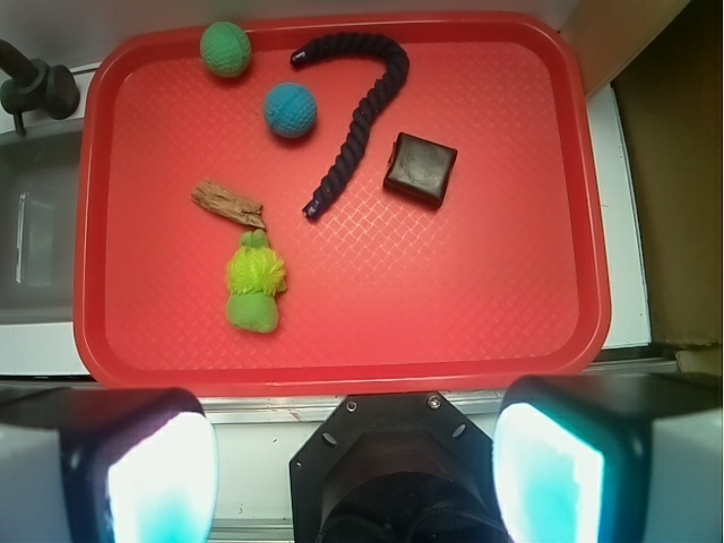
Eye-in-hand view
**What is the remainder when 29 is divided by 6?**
The remainder is 5.

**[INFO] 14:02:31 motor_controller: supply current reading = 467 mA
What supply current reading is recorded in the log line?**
The recorded supply current reading is 467 mA.

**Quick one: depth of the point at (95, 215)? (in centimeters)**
29.7 cm

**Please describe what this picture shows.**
The picture is a view from above of a shallow tray holding several small objects, with parts of a gripper visible along the bottom edge.

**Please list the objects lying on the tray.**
Two balls, a rope, a dark block, a piece of wood and a soft toy.

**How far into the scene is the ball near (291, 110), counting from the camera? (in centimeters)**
26.8 cm

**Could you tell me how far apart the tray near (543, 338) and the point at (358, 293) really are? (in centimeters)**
14.5 cm

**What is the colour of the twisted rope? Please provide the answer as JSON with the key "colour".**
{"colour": "dark blue"}

